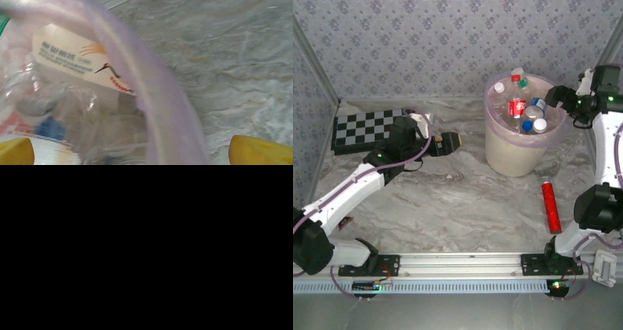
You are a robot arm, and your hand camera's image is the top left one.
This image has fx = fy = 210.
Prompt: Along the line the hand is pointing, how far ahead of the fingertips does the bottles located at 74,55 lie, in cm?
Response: approximately 10 cm

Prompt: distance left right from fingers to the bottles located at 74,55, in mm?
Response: left: 50 mm

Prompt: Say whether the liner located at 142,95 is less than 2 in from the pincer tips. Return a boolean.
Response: true

